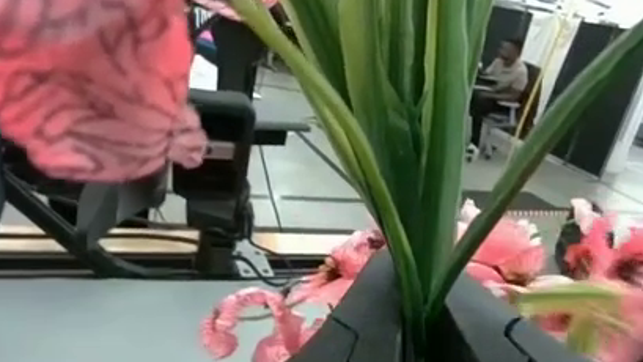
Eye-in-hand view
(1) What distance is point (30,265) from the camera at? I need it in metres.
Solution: Depth: 0.740 meters.
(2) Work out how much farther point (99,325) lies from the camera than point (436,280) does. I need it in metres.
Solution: Looks like 0.564 meters.
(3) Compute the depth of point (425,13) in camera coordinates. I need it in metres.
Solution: Depth: 0.087 meters.
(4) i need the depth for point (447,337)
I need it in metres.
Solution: That's 0.073 meters.
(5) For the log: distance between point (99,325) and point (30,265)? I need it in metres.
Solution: Straight line: 0.173 meters.
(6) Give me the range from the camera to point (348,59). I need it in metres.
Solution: 0.088 meters or so.
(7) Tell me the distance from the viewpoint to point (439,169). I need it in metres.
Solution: Somewhere near 0.089 meters.
